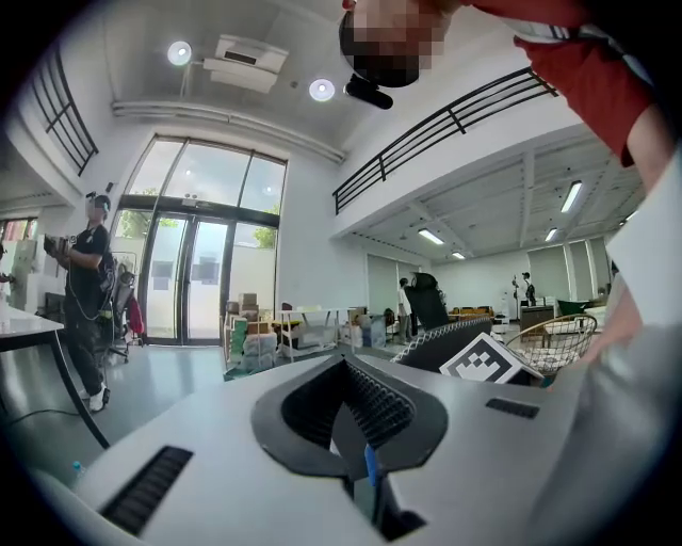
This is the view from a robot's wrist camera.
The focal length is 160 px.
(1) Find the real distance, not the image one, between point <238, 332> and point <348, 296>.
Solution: roughly 247.3cm
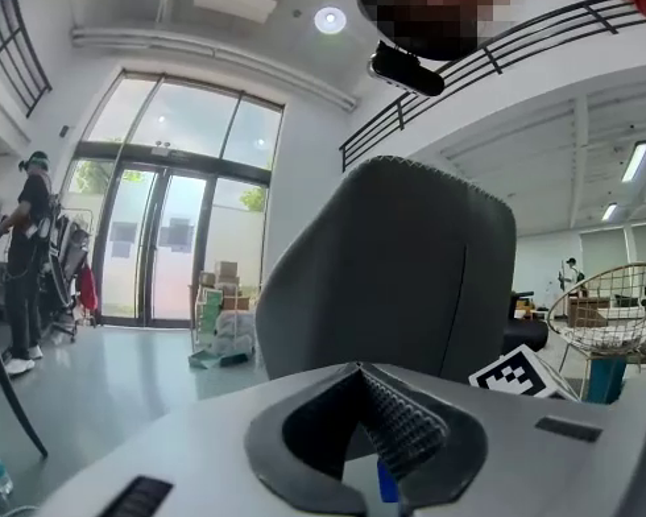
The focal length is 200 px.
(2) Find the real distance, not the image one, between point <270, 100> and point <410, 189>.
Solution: roughly 457.5cm
